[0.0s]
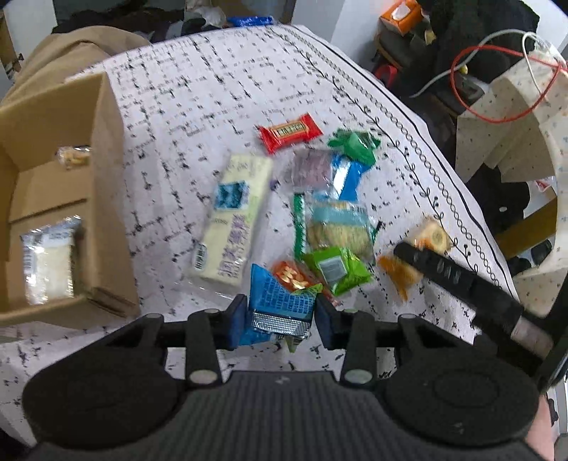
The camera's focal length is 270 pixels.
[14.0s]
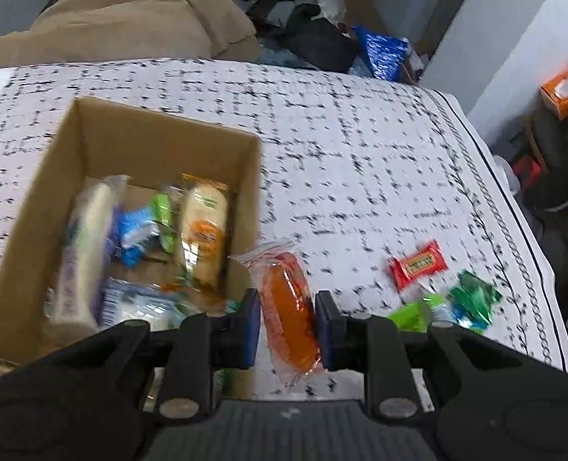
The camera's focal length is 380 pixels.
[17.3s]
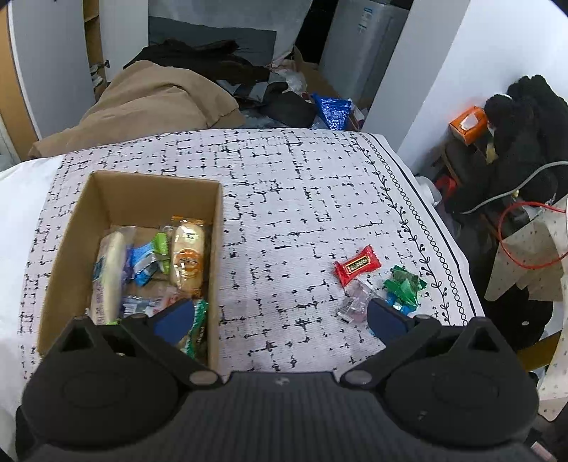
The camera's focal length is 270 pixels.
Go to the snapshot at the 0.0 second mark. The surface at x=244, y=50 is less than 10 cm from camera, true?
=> no
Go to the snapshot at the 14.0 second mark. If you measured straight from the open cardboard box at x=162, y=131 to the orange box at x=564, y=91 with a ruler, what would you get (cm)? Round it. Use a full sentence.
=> In the real scene, the open cardboard box at x=162, y=131 and the orange box at x=564, y=91 are separated by 96 cm, point to point.
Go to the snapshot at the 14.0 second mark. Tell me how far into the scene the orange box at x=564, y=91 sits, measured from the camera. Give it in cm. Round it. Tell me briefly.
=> The depth of the orange box at x=564, y=91 is 70 cm.
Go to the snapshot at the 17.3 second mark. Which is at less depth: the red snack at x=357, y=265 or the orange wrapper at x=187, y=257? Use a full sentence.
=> Of the orange wrapper at x=187, y=257 and the red snack at x=357, y=265, the one nearer the lens is the orange wrapper.
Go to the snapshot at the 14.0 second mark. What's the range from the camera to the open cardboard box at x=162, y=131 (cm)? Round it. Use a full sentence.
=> The open cardboard box at x=162, y=131 lies at roughly 27 cm from the camera.
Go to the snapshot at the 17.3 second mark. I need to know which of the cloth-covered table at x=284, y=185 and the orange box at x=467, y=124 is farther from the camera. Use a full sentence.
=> Of the cloth-covered table at x=284, y=185 and the orange box at x=467, y=124, the more remote from the camera is the orange box.
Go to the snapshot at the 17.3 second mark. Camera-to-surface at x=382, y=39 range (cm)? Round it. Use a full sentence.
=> Relative to the camera, the surface at x=382, y=39 sits at a depth of 92 cm.
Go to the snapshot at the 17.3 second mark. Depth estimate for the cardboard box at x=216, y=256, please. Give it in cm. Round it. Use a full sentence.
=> The distance between the lens and the cardboard box at x=216, y=256 is 22 cm.
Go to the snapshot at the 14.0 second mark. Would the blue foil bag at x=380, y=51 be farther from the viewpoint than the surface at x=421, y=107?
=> yes
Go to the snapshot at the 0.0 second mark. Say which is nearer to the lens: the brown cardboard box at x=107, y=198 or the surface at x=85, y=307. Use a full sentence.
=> Weighing the brown cardboard box at x=107, y=198 against the surface at x=85, y=307 for camera distance, the nearer is the surface at x=85, y=307.
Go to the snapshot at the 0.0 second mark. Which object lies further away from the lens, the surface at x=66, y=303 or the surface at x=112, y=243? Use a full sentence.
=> Looking at the surface at x=66, y=303 and the surface at x=112, y=243, the one further back is the surface at x=112, y=243.
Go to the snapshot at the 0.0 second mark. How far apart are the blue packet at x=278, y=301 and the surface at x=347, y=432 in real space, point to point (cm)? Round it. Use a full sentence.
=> The actual distance between the blue packet at x=278, y=301 and the surface at x=347, y=432 is close to 9 cm.
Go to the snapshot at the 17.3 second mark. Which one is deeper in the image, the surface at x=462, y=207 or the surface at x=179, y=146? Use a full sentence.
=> Of the pair the surface at x=179, y=146 and the surface at x=462, y=207, the one farther out is the surface at x=462, y=207.
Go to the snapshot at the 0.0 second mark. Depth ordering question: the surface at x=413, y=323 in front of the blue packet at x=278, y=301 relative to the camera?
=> yes
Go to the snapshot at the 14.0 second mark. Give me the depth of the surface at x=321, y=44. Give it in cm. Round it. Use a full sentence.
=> The camera sees the surface at x=321, y=44 at a depth of 124 cm.
